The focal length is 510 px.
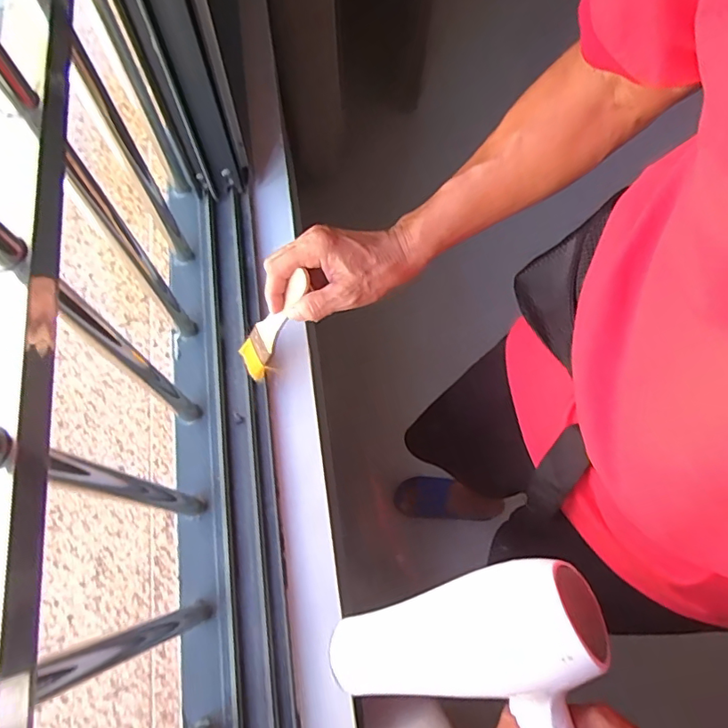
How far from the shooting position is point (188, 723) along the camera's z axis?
47.5cm

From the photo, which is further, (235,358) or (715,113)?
(235,358)

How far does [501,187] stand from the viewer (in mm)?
437

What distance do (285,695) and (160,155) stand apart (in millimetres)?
620

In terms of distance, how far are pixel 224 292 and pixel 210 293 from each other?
0.018 metres

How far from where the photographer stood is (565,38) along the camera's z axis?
2262 millimetres

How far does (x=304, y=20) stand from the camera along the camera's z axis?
135.5cm

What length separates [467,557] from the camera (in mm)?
1876

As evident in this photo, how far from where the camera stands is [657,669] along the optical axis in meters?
0.561

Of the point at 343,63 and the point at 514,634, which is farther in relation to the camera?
the point at 343,63

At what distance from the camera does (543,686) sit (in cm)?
33.2

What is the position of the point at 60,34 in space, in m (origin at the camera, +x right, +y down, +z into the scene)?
(-0.208, -0.225, 0.349)

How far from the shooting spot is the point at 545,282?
470mm

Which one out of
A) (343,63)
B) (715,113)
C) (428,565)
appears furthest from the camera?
(428,565)

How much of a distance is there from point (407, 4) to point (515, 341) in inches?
62.15

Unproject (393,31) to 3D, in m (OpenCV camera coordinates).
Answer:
(0.097, -1.076, 1.653)

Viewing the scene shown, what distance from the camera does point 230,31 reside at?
3.799 ft

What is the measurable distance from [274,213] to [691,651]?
0.717 metres

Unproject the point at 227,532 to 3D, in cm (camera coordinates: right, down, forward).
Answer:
(-14.4, 17.7, 53.7)

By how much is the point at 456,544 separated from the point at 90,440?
1586 mm

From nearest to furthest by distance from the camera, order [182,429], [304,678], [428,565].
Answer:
[304,678], [182,429], [428,565]

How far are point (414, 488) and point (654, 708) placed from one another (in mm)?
763

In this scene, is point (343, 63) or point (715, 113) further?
point (343, 63)
